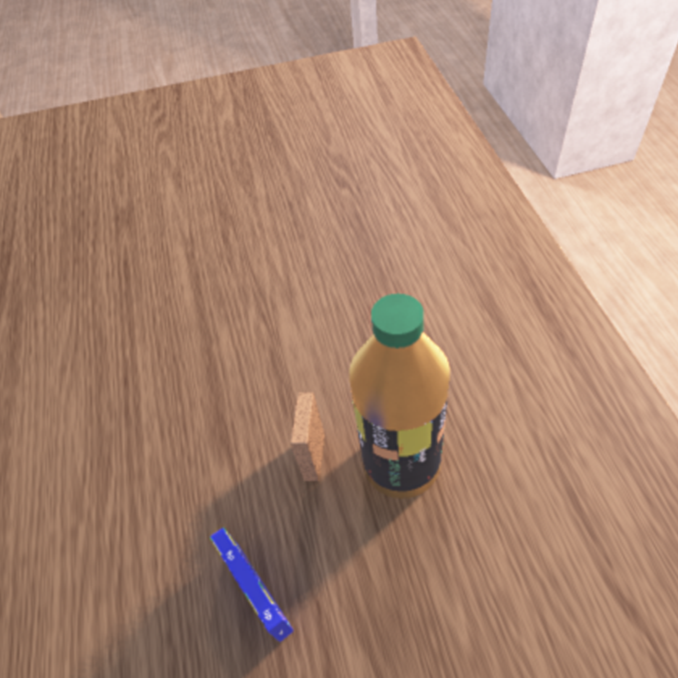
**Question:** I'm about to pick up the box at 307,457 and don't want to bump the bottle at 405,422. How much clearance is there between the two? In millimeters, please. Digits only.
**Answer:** 36

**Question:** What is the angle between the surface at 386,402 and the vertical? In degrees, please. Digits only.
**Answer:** 27

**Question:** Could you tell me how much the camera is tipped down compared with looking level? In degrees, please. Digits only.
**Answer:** 52

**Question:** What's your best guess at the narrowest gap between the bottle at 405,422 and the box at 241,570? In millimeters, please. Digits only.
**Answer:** 113

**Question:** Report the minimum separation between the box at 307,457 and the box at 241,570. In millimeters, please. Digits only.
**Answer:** 72

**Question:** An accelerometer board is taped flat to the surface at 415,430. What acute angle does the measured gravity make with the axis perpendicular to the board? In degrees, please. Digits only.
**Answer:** 90

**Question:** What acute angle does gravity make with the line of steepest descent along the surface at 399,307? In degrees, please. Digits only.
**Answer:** 90

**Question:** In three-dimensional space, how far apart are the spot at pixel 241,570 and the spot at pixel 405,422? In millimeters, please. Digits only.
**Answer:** 160

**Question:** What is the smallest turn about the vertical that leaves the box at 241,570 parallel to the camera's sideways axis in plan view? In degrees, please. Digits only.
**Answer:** 55

